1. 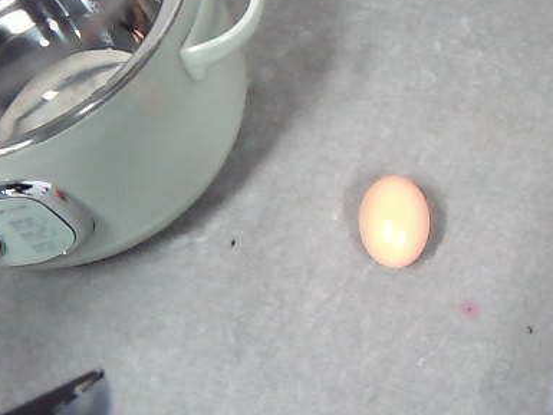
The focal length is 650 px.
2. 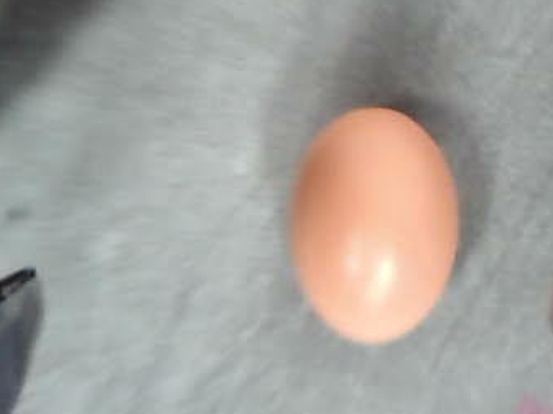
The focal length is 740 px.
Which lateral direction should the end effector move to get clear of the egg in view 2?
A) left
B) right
A

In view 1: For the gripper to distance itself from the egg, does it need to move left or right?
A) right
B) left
B

